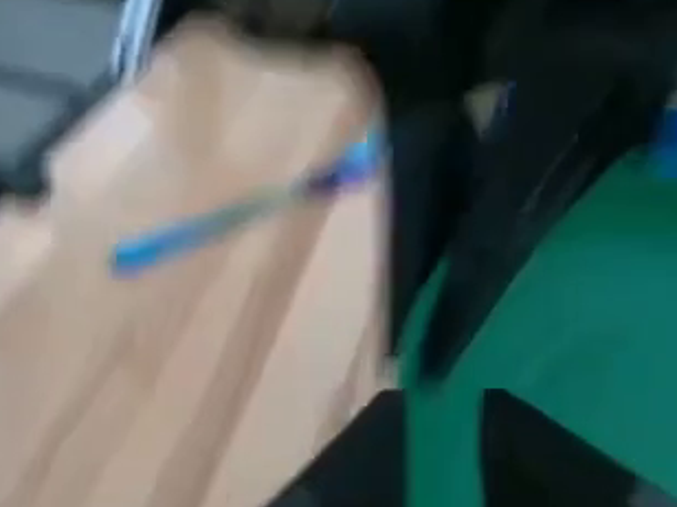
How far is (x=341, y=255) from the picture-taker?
1.342ft

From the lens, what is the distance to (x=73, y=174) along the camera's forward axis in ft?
1.442

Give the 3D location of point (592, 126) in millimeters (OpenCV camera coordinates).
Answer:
(51, -26, 143)

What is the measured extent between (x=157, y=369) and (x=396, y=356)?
0.695 ft

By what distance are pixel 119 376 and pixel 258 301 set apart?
0.081m

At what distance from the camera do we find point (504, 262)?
145 millimetres

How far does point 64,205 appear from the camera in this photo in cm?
41.8

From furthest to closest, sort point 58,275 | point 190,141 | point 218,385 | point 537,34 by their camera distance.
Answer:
point 190,141
point 58,275
point 218,385
point 537,34

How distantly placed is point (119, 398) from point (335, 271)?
0.136m

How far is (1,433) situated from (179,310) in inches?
3.94

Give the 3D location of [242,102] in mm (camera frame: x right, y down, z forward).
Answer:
(-68, -108, 523)

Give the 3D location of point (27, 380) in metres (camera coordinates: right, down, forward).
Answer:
(-0.140, 0.058, 0.324)

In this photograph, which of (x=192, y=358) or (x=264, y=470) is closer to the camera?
(x=264, y=470)

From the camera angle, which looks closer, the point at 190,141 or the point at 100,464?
the point at 100,464

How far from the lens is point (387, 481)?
7.5 cm

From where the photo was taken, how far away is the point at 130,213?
419 millimetres

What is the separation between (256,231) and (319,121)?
0.425 feet

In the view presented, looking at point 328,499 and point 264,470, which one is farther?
point 264,470

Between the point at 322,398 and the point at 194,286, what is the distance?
9.7 cm

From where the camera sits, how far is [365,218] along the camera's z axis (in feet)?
1.434

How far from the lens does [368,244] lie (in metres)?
0.418

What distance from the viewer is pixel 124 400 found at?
32.2 centimetres

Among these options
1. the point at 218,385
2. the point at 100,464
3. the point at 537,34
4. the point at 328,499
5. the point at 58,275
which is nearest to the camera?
the point at 328,499
